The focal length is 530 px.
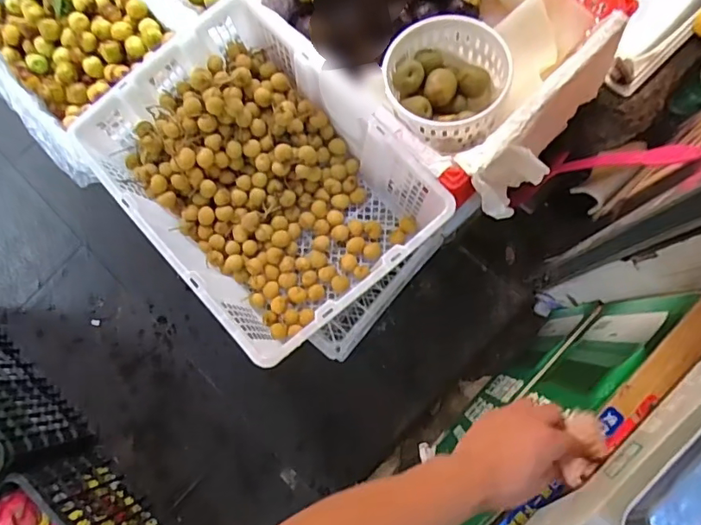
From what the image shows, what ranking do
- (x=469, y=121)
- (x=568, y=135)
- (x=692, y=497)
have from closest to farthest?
(x=692, y=497) < (x=469, y=121) < (x=568, y=135)

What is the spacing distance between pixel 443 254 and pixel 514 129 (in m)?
0.484

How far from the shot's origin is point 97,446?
3.984 ft

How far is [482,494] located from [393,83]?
23.45 inches

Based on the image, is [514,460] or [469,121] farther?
[469,121]

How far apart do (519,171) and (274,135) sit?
0.394m

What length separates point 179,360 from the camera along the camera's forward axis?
4.045 ft

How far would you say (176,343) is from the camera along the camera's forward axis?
1.246 meters

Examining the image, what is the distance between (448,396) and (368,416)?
0.622ft

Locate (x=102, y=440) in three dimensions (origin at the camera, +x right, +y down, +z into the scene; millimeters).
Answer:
(-585, 421, 1237)

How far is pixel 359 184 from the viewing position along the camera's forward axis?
0.909 metres

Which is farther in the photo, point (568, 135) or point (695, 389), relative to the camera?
point (568, 135)

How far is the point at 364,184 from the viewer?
35.84 inches

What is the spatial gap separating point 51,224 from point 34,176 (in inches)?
5.23

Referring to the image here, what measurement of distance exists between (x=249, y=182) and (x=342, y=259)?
20.0cm

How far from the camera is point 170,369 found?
4.042 feet

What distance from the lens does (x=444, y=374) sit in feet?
3.948

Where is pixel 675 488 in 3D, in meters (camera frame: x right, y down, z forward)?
(0.254, 0.177, 0.407)

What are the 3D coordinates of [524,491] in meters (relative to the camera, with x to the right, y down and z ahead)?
(0.153, 0.202, 0.458)

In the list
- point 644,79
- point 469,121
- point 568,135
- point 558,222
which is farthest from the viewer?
point 558,222

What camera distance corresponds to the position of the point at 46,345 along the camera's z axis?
1301 mm

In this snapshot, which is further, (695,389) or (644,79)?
(644,79)

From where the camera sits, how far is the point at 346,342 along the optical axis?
89.8 cm
